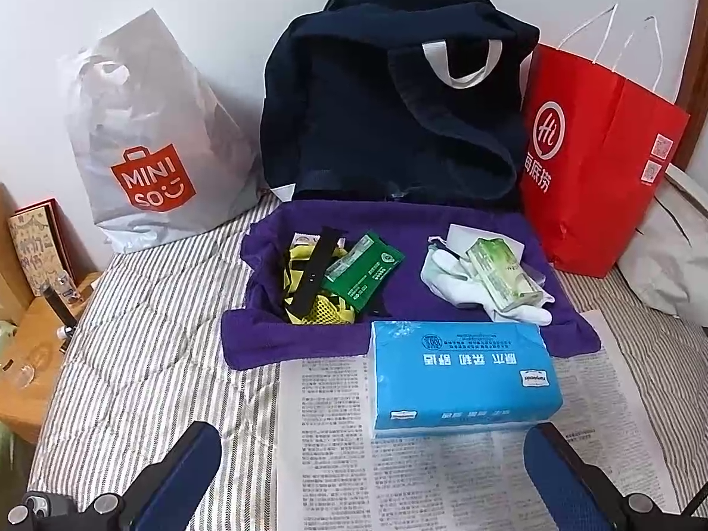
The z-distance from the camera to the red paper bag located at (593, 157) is 33.2 centimetres.
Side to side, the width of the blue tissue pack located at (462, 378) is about 9.1 centimetres.
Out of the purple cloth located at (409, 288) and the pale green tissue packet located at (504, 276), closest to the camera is the pale green tissue packet.
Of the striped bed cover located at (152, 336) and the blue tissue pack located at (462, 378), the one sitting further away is the striped bed cover.
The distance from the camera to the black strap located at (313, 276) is 35.5 centimetres.
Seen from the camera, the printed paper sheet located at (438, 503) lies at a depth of 26.2 centimetres.
